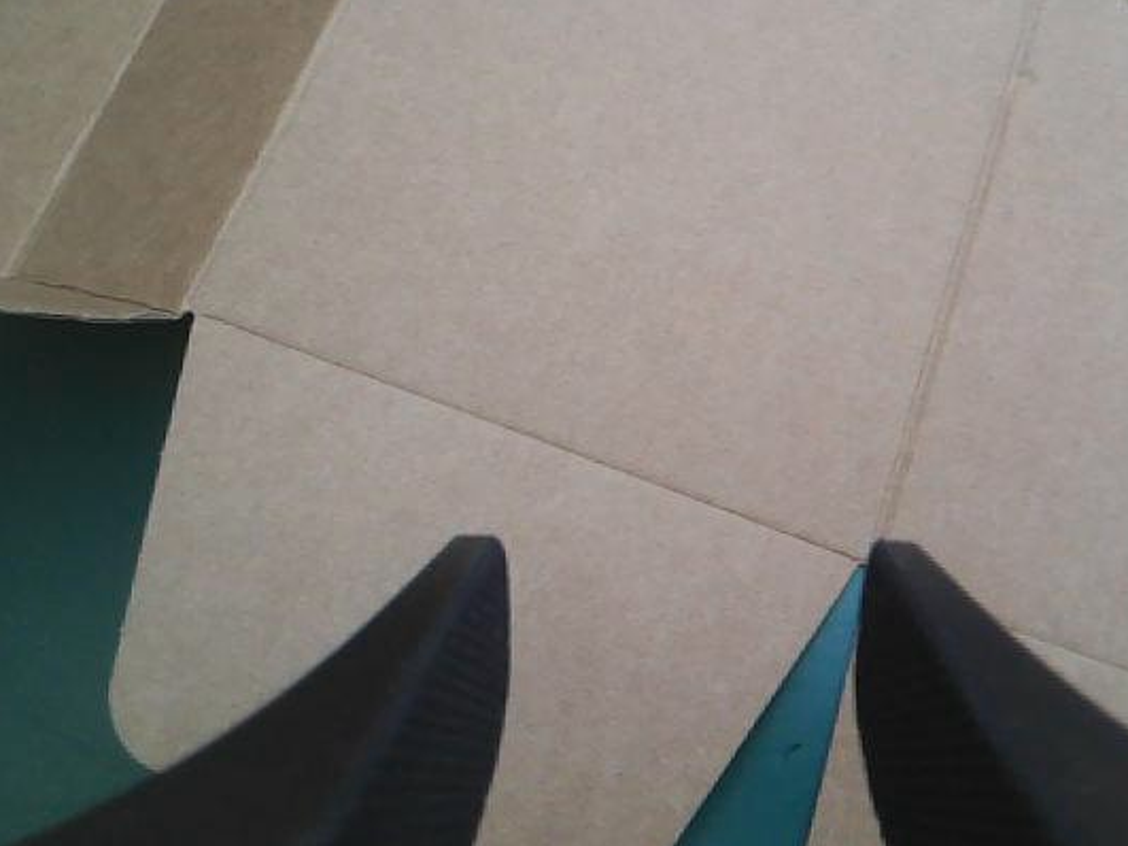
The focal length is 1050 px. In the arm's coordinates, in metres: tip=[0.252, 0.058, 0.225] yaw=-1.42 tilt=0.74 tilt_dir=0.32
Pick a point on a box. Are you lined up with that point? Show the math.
Box: pixel (634, 196)
Spot straight below the gripper: (755, 678)
Error right in the image ≈ -0.033 m
Error up in the image ≈ 0.129 m
Image right, in the arm's axes = (cos(yaw), sin(yaw)) = (cos(-1.42), sin(-1.42)) = (0.150, -0.989)
Image up, in the arm's axes = (-sin(yaw), cos(yaw)) = (0.989, 0.150)
Move = error right * image right + error up * image up = -0.033 * (0.150, -0.989) + 0.129 * (0.989, 0.150) = (0.123, 0.052) m
Target = tip + move = (0.252, 0.058) + (0.123, 0.052) = (0.375, 0.110) m
Length of the move = sqrt(0.123^2 + 0.052^2) = 0.134 m
Lined up (within 0.02 m)? 0.134 >= 0.02, so no
